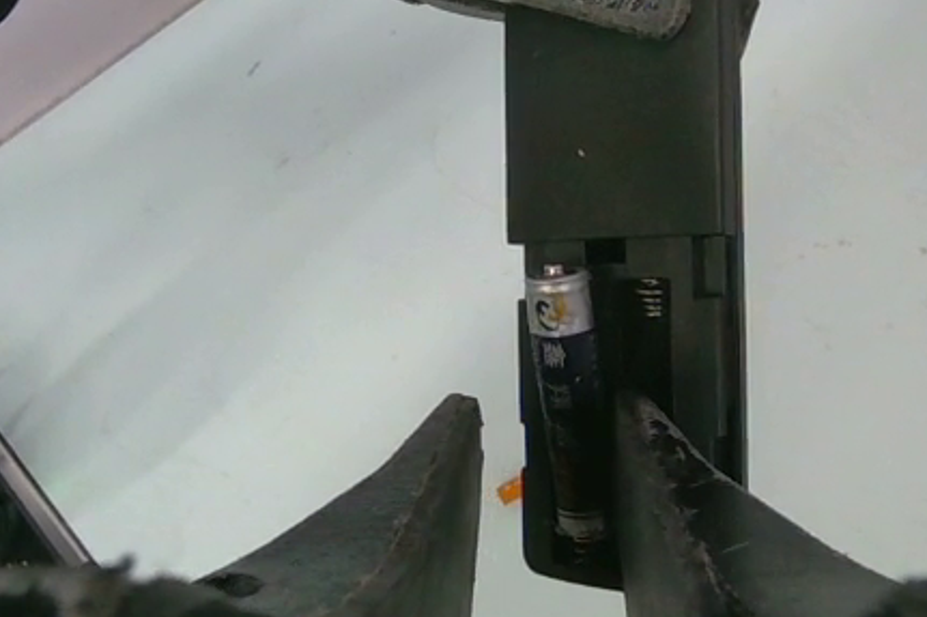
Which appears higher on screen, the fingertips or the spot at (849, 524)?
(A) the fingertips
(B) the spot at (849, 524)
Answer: (A)
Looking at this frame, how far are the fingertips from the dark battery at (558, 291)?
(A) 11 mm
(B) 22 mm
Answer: (B)
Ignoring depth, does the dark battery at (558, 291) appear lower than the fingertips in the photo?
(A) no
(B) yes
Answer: (A)
